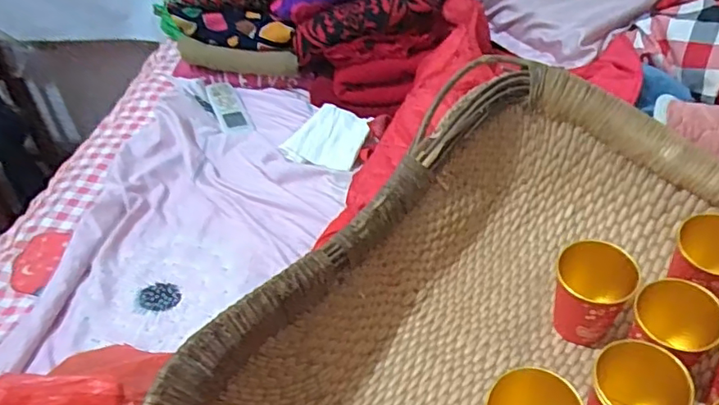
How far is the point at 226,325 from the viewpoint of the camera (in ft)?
1.293

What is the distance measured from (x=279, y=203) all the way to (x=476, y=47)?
41.0 centimetres

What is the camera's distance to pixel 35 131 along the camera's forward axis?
62.62 inches

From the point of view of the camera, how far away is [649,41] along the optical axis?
91.8 cm

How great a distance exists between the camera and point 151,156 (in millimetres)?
933

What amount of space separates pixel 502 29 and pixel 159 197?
70.2 cm

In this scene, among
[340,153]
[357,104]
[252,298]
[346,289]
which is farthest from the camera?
[357,104]

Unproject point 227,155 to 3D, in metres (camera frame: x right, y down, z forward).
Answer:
(-0.211, -0.072, 0.958)

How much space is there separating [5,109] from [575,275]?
4.819ft

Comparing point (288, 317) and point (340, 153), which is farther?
point (340, 153)

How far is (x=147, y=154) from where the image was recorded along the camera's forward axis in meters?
0.939

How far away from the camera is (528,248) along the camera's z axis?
1.933 ft

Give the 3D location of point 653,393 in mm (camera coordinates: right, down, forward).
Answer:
(230, 148, 393)

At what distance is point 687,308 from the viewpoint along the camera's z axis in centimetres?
43.3

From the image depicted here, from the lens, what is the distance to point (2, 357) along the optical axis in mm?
652

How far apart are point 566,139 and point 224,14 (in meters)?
0.738

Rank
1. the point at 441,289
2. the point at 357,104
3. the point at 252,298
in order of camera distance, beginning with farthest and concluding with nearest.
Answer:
the point at 357,104 → the point at 441,289 → the point at 252,298

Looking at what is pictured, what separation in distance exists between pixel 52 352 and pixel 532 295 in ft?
1.760

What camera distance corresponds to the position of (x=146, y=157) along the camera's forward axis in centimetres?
93.4

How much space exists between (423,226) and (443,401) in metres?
0.169

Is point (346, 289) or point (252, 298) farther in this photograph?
point (346, 289)

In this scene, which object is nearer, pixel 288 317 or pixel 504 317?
pixel 288 317

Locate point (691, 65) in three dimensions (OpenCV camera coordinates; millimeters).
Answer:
(548, -224, 882)
